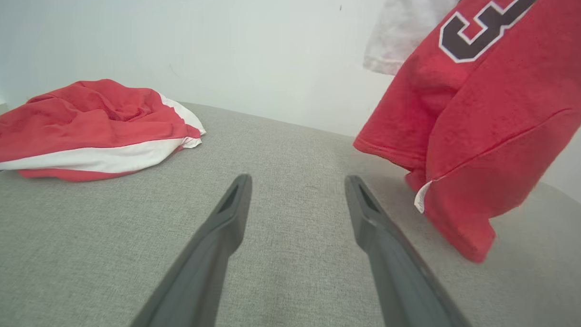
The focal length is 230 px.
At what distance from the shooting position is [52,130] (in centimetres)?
26.9

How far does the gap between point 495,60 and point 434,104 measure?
5.8 centimetres

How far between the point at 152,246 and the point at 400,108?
28.8 cm

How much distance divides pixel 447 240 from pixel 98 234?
1.194 feet

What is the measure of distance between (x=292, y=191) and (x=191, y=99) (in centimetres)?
53.1

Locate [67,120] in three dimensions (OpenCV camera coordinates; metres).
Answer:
(-0.293, -0.057, 0.293)

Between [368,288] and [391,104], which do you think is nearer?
[368,288]

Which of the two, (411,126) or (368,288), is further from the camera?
(411,126)

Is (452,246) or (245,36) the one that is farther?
(245,36)

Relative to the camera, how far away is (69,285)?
0.543 feet

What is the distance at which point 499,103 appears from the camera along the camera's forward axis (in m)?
0.187

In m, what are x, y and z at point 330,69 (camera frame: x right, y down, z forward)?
(0.108, -0.253, 0.626)

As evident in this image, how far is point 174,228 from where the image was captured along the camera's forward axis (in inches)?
8.60

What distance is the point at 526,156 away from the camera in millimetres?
181

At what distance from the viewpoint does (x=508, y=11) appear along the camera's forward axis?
7.37 inches

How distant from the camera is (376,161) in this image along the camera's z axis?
15.75 inches

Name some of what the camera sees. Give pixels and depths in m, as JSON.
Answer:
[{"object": "jersey", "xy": [481, 112], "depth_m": 0.197}]

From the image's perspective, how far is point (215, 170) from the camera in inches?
11.60
